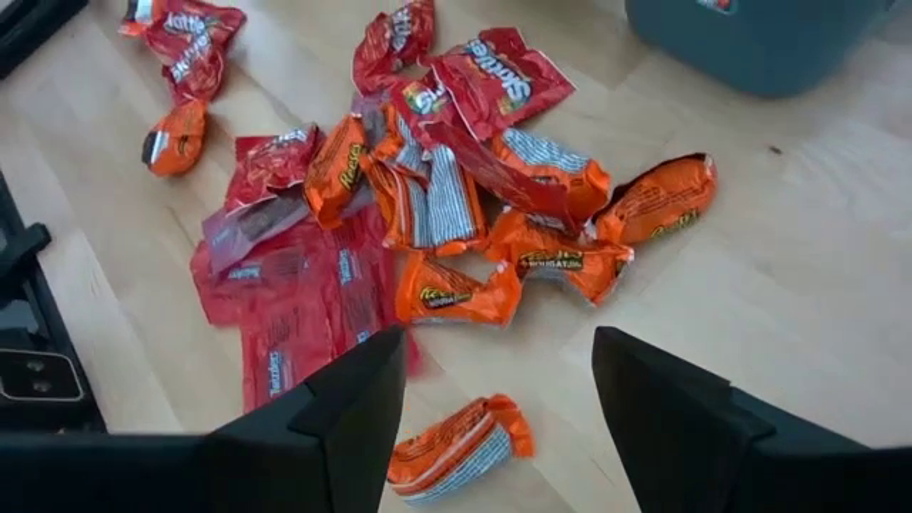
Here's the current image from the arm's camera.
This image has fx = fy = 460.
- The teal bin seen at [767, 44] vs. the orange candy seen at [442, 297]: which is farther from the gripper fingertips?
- The teal bin
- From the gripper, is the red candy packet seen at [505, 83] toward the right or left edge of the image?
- Right
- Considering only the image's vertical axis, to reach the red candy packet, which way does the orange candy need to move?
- Up
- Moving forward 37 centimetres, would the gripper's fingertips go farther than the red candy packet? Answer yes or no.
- Yes
